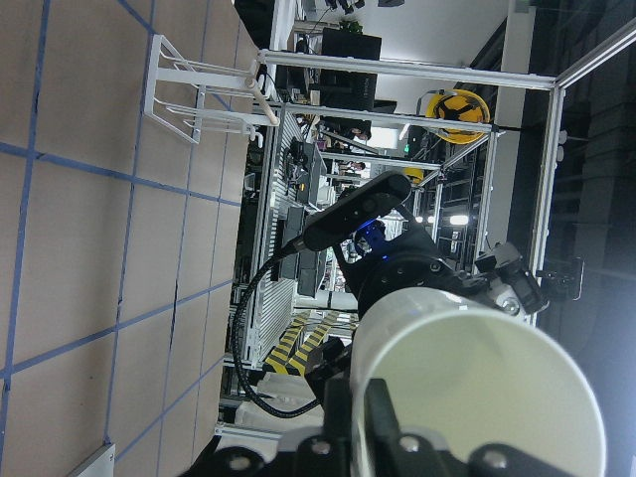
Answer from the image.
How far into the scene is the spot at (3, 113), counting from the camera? The depth is 46.1 centimetres.
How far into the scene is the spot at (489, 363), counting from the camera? The depth is 19.7 centimetres.
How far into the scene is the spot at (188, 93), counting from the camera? The depth is 93.2 centimetres.
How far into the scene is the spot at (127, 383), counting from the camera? The depth is 80.4 centimetres.
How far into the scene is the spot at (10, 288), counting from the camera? The depth is 49.6 centimetres.
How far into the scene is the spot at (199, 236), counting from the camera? The depth is 109.5 centimetres.
